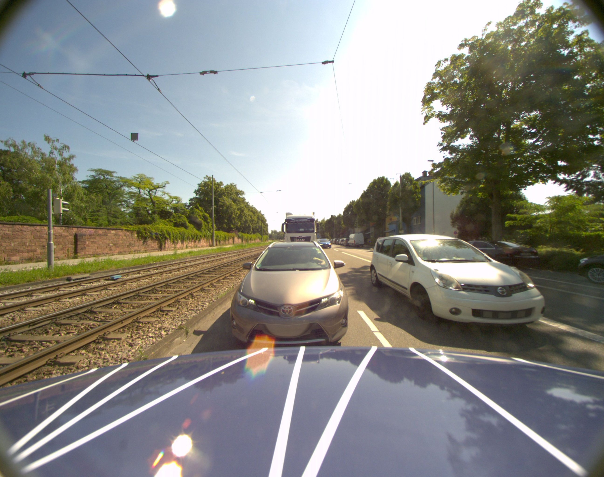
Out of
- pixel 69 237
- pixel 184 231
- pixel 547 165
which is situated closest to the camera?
pixel 547 165

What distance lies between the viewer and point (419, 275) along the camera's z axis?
4.12 meters

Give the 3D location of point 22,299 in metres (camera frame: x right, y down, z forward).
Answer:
(-7.78, 1.62, 5.89)

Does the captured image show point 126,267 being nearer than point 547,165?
Yes

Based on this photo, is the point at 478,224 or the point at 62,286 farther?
the point at 478,224

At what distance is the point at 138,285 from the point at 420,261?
949 centimetres

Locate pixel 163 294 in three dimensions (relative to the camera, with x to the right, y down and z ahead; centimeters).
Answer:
(-429, 166, 650)

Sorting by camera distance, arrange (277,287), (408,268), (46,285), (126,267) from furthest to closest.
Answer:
(126,267) → (46,285) → (408,268) → (277,287)

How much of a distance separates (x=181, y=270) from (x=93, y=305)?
17.9 feet

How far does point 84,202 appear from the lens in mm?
27716

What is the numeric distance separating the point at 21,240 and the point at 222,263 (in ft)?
32.1

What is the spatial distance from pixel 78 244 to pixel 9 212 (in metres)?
26.3

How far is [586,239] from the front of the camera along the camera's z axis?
12.3 metres

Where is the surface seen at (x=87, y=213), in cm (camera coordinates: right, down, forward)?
(-2826, -361, 2780)

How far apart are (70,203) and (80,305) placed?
30632 mm

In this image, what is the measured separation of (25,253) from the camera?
11.1 meters

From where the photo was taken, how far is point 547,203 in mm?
14819

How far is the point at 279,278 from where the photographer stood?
3715 millimetres

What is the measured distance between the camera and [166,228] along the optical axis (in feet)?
73.0

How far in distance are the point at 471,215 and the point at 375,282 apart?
18892mm

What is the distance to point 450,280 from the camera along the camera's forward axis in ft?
12.6

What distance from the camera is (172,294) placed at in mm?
6508

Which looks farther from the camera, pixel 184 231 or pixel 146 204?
pixel 146 204
